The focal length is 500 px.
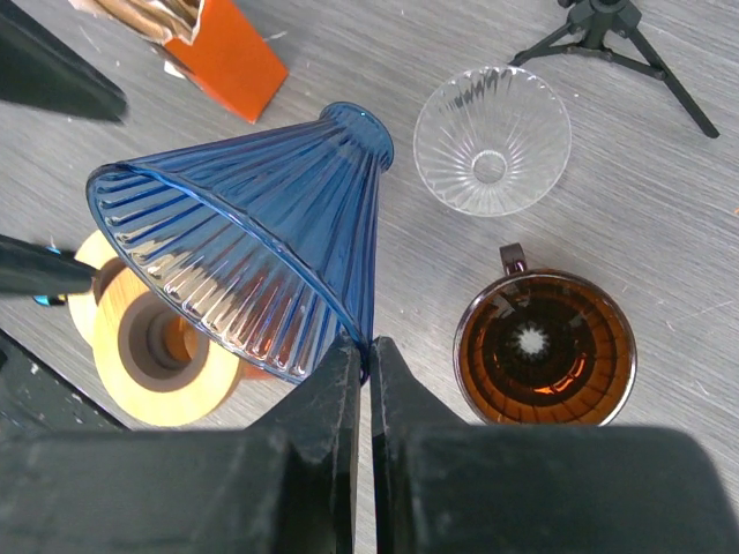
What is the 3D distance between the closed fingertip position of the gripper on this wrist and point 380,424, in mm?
69

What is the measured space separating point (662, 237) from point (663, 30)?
0.151 m

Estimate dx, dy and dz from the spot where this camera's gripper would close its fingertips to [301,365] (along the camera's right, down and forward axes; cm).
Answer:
(-2.2, 1.1, 2.4)

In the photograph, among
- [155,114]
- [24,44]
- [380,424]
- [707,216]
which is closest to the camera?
[380,424]

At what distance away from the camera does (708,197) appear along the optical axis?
350 millimetres

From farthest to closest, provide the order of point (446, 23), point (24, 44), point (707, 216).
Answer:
1. point (446, 23)
2. point (707, 216)
3. point (24, 44)

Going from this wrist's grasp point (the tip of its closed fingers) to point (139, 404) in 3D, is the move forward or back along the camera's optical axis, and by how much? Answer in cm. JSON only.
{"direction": "forward", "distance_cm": 14.6}

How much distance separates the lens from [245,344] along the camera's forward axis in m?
0.181

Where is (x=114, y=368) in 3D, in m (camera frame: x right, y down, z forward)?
(-0.153, 0.055, 0.300)

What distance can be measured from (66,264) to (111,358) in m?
0.185

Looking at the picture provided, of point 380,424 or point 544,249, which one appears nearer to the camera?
point 380,424

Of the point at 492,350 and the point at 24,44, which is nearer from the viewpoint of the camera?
the point at 24,44

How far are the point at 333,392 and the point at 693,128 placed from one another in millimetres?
375

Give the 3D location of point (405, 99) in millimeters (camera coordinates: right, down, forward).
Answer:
(30, -144, 406)

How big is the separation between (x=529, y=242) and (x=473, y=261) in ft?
0.144

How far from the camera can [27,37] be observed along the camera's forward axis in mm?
140

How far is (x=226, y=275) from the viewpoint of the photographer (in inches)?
7.12

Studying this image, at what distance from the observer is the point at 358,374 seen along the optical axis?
0.360 feet

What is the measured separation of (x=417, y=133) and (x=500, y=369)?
174 millimetres

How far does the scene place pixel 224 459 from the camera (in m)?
0.033

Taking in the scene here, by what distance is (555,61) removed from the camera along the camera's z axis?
0.378 meters

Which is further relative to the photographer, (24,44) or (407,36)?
(407,36)

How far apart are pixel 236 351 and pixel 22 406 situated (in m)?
0.439

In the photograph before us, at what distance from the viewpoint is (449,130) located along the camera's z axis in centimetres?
34.5

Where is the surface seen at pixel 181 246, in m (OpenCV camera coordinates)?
(-0.065, -0.011, 0.173)

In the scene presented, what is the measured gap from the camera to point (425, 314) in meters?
0.398

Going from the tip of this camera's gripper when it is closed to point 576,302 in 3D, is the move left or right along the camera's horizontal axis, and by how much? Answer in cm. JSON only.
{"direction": "right", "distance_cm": 13.3}
